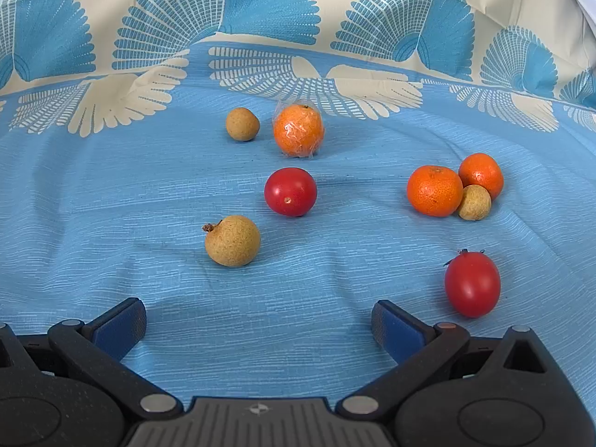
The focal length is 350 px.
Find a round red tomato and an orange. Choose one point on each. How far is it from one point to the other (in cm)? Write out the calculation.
Round red tomato: pixel (290, 191), depth ≈ 19.1 cm
Orange: pixel (434, 187), depth ≈ 19.6 cm
Gap in the image plane ≈ 9.2 cm
Depth gap = 19.6 - 19.1 = 0.5 cm
Distance = sqrt(gap in the image plane^2 + depth gap^2) = sqrt(9.2^2 + 0.5^2) = 9.2 cm
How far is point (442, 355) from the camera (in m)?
0.075
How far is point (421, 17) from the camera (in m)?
0.381
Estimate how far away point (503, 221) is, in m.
0.196
